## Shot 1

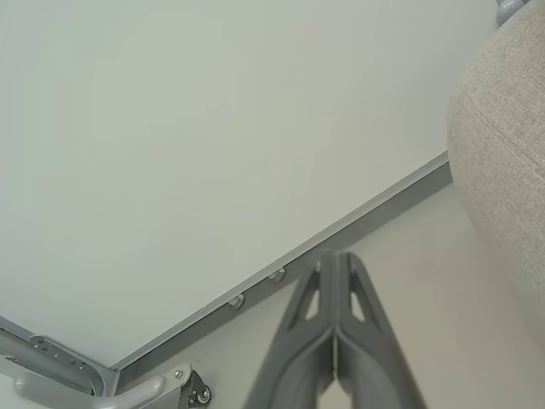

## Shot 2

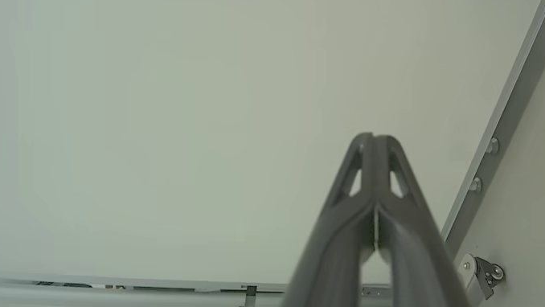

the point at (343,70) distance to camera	0.68 m
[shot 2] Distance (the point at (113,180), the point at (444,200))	0.68 m
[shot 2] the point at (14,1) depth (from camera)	0.65 m
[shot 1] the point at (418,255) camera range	0.72 m
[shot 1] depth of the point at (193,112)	0.67 m
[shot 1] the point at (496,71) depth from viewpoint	0.32 m
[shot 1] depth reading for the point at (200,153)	0.70 m
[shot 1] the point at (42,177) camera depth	0.71 m
